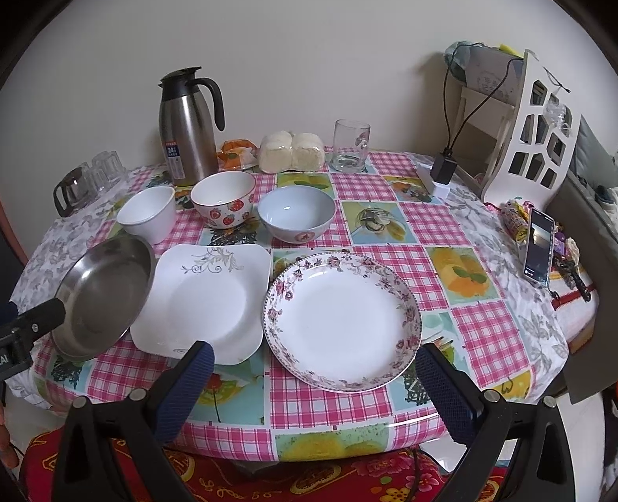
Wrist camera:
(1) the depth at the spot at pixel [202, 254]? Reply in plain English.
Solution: The estimated depth of the spot at pixel [202, 254] from the camera is 12.7 inches.
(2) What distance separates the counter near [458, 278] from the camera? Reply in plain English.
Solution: From the look of it, the counter near [458, 278] is 13.1 inches from the camera.
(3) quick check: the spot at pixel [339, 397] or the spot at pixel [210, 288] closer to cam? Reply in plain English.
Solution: When the spot at pixel [339, 397] and the spot at pixel [210, 288] are compared by distance to the camera, the closer is the spot at pixel [339, 397].
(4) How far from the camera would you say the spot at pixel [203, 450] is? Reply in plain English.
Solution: From where the picture was taken, the spot at pixel [203, 450] is about 6.5 inches away.
